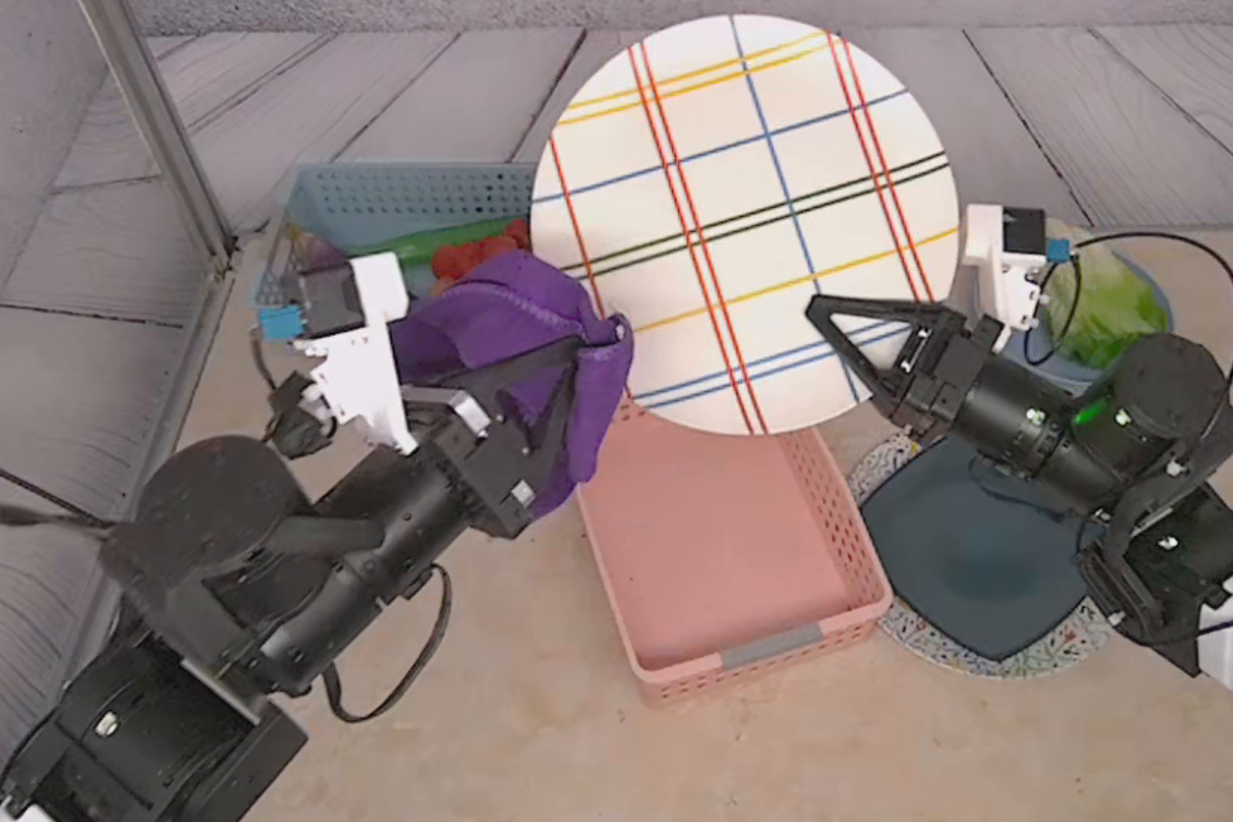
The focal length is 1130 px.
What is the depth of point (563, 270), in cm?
66.5
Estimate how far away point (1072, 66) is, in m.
1.11
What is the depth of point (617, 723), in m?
0.90
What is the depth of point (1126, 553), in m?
0.58
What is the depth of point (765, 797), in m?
0.85
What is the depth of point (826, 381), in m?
0.66
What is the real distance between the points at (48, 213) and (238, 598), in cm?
68.9
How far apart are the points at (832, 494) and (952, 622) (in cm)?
14.0
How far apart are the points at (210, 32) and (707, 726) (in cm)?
78.4
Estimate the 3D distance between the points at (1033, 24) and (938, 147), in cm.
48.0
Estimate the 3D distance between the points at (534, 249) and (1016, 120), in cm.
67.9
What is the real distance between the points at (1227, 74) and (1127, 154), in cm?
12.5
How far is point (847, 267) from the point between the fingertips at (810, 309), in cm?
3.4
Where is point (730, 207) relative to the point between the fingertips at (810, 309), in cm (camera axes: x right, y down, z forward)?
-4.7, -6.1, 0.7
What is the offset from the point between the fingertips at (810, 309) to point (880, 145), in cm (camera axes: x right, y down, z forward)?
4.4, -9.8, 1.5
